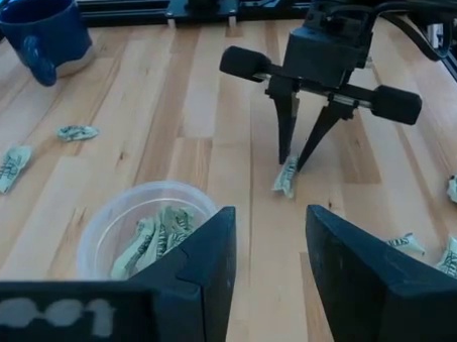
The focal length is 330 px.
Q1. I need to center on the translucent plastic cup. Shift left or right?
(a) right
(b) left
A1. b

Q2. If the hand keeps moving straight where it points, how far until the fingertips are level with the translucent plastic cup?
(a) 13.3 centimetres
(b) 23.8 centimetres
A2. a

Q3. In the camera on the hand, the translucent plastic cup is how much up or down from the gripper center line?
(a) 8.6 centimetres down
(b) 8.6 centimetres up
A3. a

